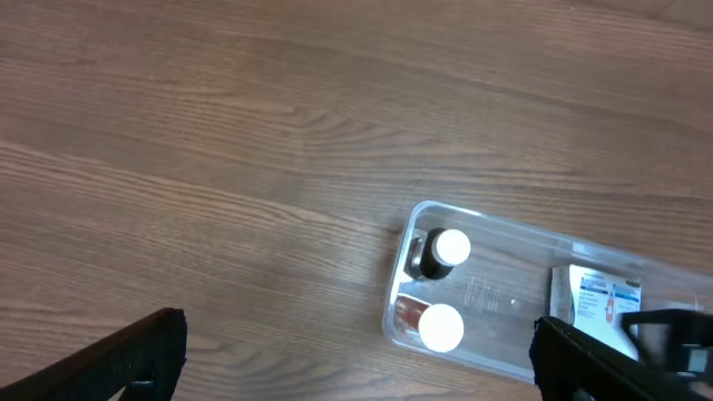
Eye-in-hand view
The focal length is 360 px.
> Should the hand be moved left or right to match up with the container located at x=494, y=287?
right
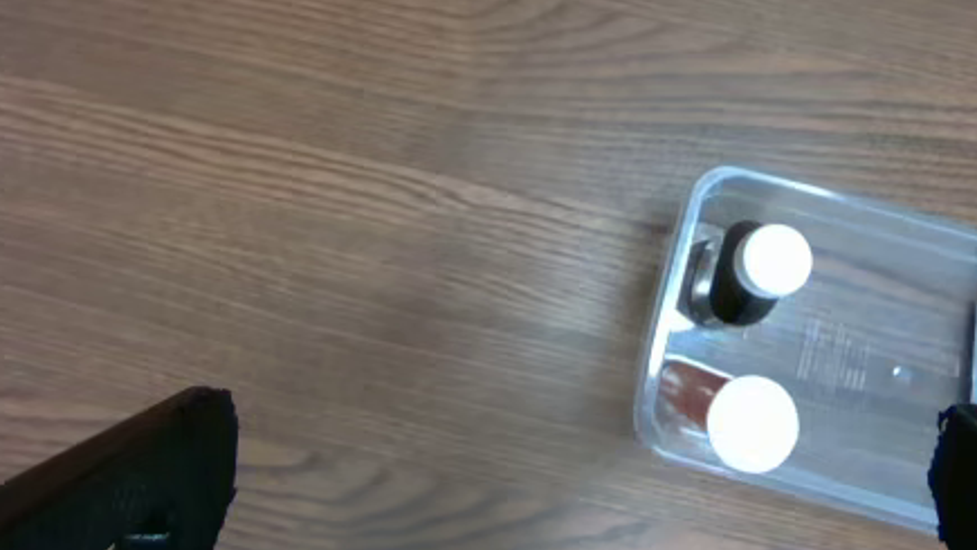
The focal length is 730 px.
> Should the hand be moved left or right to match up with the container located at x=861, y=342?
right
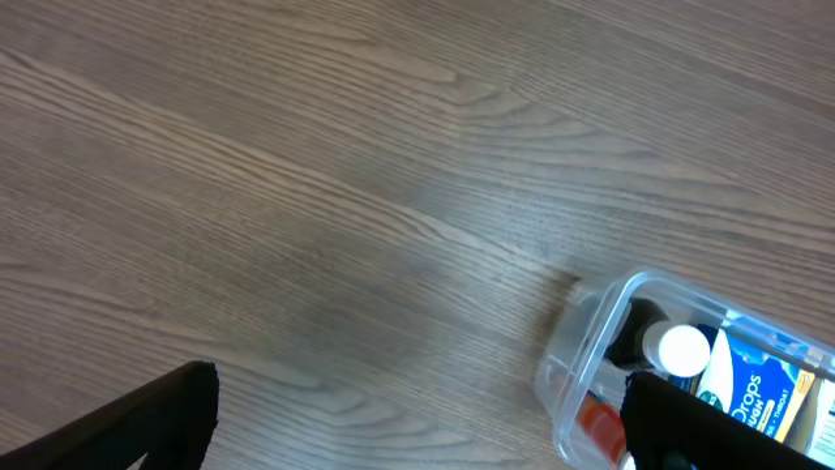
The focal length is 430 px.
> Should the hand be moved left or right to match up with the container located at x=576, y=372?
right
